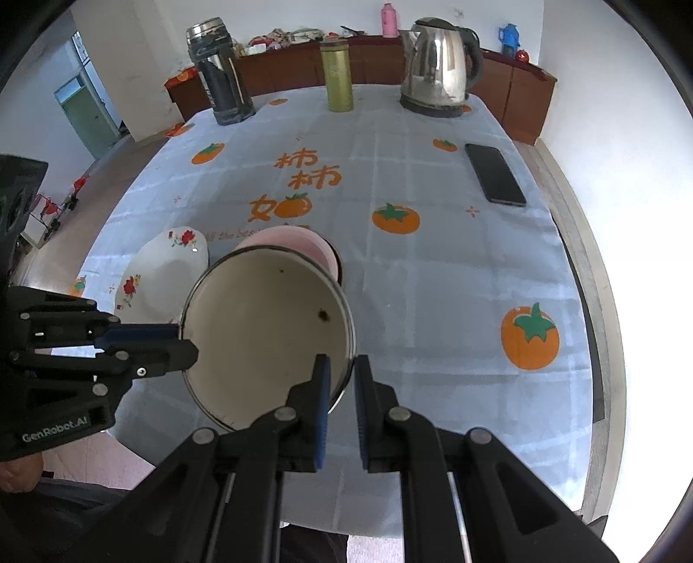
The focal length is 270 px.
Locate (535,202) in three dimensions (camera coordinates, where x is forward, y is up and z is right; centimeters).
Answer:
(33.2, 15.6, 32.8)

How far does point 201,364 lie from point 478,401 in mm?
247

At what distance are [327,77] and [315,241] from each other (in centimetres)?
47.8

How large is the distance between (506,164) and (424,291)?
32.5cm

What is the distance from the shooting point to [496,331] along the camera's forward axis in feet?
0.832

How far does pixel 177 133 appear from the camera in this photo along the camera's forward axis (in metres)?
0.641

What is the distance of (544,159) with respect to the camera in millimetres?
1554

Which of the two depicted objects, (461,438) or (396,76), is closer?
(461,438)

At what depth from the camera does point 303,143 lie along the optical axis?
0.454m

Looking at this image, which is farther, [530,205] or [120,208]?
[120,208]

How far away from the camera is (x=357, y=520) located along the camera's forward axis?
7.28 inches

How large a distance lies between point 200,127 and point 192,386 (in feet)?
2.690

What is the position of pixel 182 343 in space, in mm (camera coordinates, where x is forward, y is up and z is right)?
(127, -26, -86)

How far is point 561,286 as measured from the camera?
0.264 meters

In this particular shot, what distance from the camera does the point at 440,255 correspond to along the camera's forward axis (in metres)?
0.304

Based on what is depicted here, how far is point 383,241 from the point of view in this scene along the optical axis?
0.322 meters

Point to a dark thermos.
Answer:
(221,74)

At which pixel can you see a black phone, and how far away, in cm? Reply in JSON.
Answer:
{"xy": [496, 173], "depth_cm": 35.8}

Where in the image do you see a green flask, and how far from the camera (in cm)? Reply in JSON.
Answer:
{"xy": [337, 74], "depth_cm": 42.9}

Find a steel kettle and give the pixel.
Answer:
(438,65)

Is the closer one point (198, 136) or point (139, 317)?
point (139, 317)
